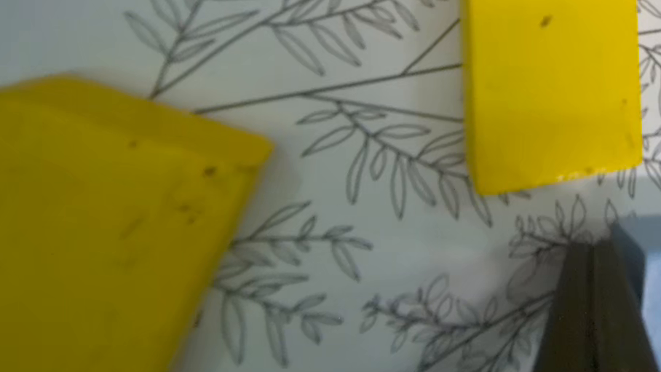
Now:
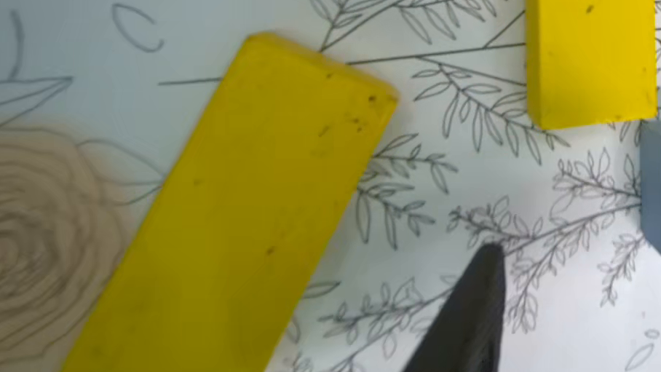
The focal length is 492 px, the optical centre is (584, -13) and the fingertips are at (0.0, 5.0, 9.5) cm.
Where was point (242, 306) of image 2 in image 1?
out of view
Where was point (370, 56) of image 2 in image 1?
[231, 98]
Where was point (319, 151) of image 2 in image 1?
[124, 259]
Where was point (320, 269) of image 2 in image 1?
out of view
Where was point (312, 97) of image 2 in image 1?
[108, 178]
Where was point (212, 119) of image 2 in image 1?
out of view
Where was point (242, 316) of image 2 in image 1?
out of view
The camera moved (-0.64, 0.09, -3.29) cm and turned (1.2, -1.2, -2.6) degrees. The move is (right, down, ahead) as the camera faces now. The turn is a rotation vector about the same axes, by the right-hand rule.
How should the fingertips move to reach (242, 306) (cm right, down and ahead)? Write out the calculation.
Same point in image 1: out of view, so can't triangulate
Depth by eye ~ 9.0 cm
Right of the camera ~ -6.3 cm
Down from the camera ~ 5.5 cm
From the fingertips = (right, down, depth) - fingertips = (-6.3, 5.5, 9.0) - (0.0, 5.0, 9.5) = (-6.3, 0.5, -0.5) cm
Between the fingers? no
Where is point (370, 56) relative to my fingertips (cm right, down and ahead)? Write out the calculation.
Same point in image 1: (231, 98)
Lens distortion: small
Without the rotation = (231, 98) rotated by (-1.2, 1.2, 2.6) degrees = (240, 91)
Parallax in x = 240 - 370 = -130 px
Pixels from centre = 240 - 584 = -344 px
Depth = (focal length * move right - pixels from centre * move ahead) / parallax = (492 * (-0.64) - (-344) * (-3.29)) / (-130) = (-314.88 - 1131.76) / (-130) = -1446.64 / (-130) = 11.1 cm
Right of the camera = (x - centre x) * depth / focal length = (370 - 584) * 11.1 / 492 = -4.8 cm
Down from the camera = (y - centre y) * depth / focal length = (56 - (-13)) * 11.1 / 492 = 1.6 cm
From the fingertips = (right, down, depth) - fingertips = (-4.8, 1.6, 11.1) - (0.0, 5.0, 9.5) = (-4.8, -3.4, 1.6) cm
Between the fingers? no
